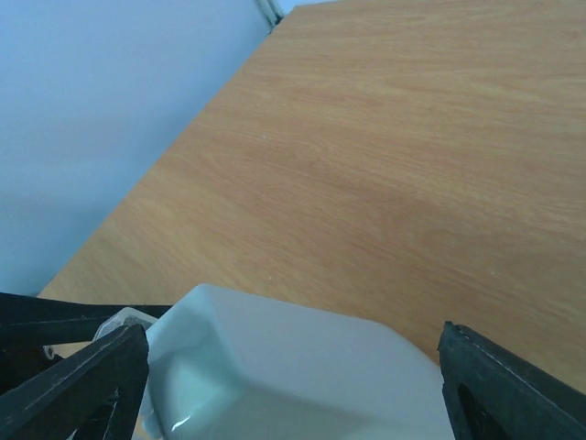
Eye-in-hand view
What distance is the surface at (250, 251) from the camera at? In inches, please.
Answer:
15.2
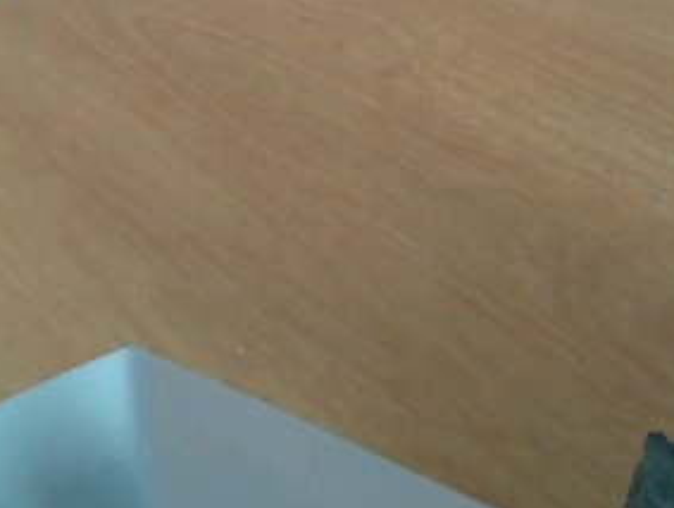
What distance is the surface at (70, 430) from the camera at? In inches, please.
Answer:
4.8
